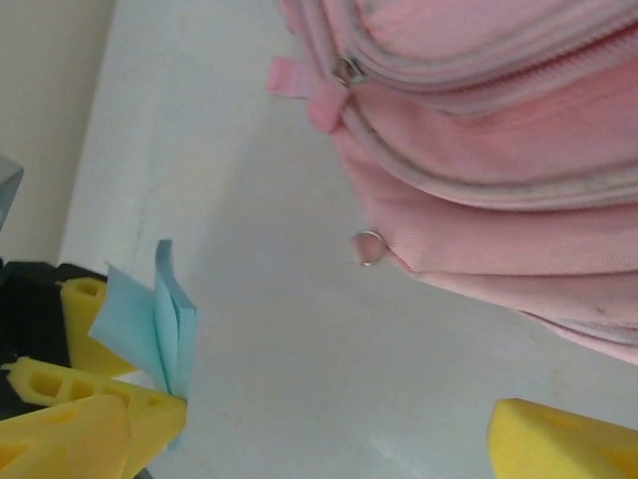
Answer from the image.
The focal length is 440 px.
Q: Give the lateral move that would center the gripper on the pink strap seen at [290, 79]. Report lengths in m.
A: Left by 0.013 m.
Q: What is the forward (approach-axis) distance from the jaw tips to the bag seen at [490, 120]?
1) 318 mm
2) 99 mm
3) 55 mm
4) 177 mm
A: 3
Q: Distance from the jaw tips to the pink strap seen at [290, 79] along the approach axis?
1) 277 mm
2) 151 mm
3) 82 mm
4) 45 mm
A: 1
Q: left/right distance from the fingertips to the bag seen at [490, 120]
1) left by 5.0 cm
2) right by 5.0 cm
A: 2
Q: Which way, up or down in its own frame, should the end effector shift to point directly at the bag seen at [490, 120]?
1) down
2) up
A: 2
